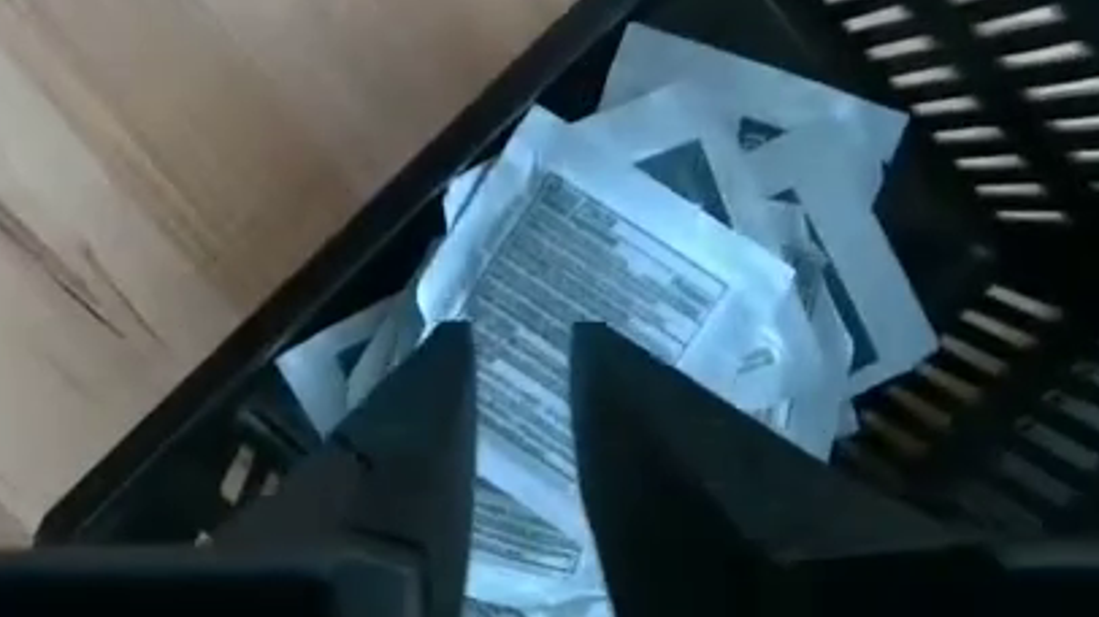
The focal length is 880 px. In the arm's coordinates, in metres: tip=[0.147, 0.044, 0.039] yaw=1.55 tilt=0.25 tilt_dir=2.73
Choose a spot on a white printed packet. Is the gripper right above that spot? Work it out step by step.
White printed packet: at (610, 269)
Where the gripper would land: (495, 302)
Offset right in the image ~ 0.018 m
Offset up in the image ~ 0.004 m
Image right, in the arm's axes = (cos(yaw), sin(yaw)) = (cos(1.55), sin(1.55)) = (0.021, 1.000)
Image up, in the arm's axes = (-sin(yaw), cos(yaw)) = (-1.000, 0.021)
Move = offset right * image right + offset up * image up = 0.018 * (0.021, 1.000) + 0.004 * (-1.000, 0.021) = (-0.004, 0.018) m
New position = tip + move = (0.147, 0.044) + (-0.004, 0.018) = (0.143, 0.062) m
Distance to move = sqrt((-0.004)**2 + 0.018**2) = 0.018 m
Lined up (within 0.02 m)? 0.018 < 0.02, so yes
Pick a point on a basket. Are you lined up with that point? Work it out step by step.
Basket: at (975, 69)
Where the gripper would land: (495, 302)
Offset right in the image ~ 0.081 m
Offset up in the image ~ 0.037 m
Image right, in the arm's axes = (cos(yaw), sin(yaw)) = (cos(1.55), sin(1.55)) = (0.021, 1.000)
Image up, in the arm's axes = (-sin(yaw), cos(yaw)) = (-1.000, 0.021)
Move = offset right * image right + offset up * image up = 0.081 * (0.021, 1.000) + 0.037 * (-1.000, 0.021) = (-0.035, 0.082) m
New position = tip + move = (0.147, 0.044) + (-0.035, 0.082) = (0.112, 0.126) m
Distance to move = sqrt((-0.035)**2 + 0.082**2) = 0.089 m
Lined up (within 0.02 m)? 0.089 >= 0.02, so no
